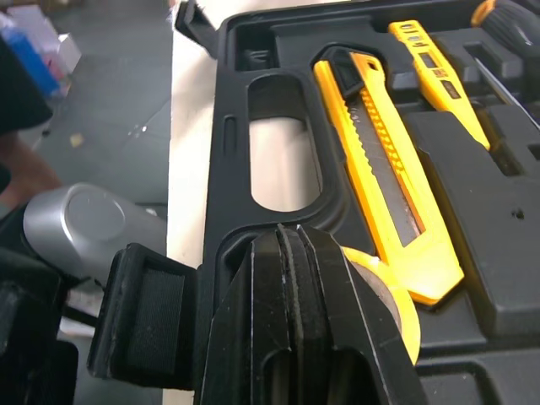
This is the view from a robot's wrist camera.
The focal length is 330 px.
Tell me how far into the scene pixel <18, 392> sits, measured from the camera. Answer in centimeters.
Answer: 21.2 centimeters
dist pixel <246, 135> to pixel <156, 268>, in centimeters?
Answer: 6.9 centimeters
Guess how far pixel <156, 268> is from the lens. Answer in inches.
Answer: 3.7 inches
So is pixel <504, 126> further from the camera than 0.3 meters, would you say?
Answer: no
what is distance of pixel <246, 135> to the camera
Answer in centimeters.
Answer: 14.0 centimeters
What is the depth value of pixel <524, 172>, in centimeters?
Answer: 11.7 centimeters
